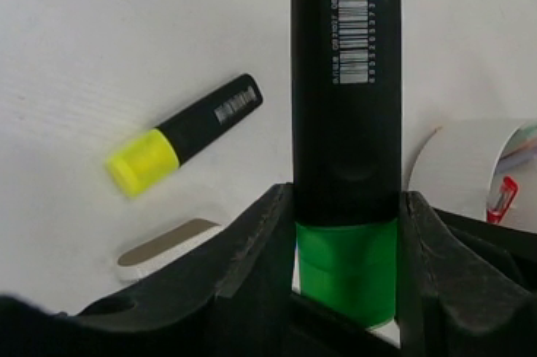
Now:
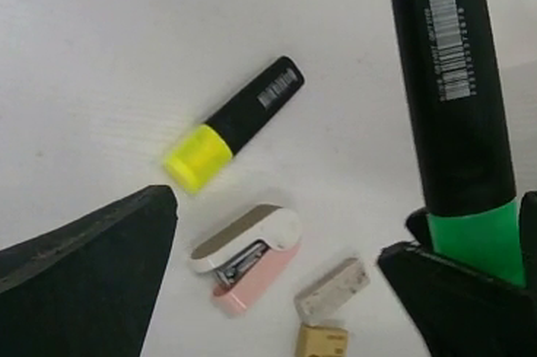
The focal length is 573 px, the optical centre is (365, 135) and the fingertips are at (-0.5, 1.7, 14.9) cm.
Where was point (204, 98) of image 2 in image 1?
[161, 102]
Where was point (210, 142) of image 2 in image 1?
[159, 147]
